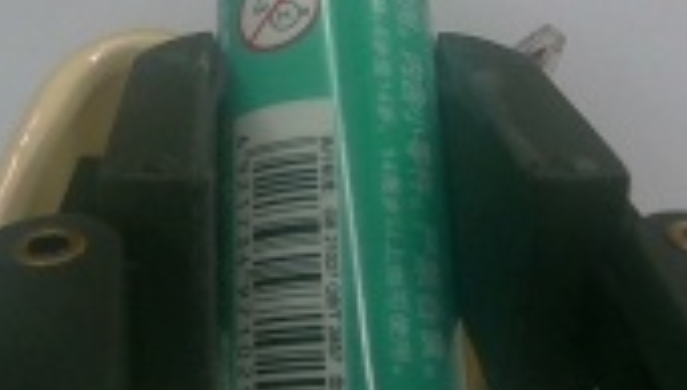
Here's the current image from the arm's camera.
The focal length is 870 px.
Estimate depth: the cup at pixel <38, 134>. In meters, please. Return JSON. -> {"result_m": 0.135}
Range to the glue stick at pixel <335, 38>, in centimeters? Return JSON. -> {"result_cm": 9.3}
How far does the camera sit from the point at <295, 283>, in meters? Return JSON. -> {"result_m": 0.087}
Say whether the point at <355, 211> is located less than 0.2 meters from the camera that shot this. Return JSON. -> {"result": true}
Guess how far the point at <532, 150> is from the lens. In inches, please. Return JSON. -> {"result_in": 3.1}
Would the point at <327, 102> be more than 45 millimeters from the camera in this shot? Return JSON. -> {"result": true}
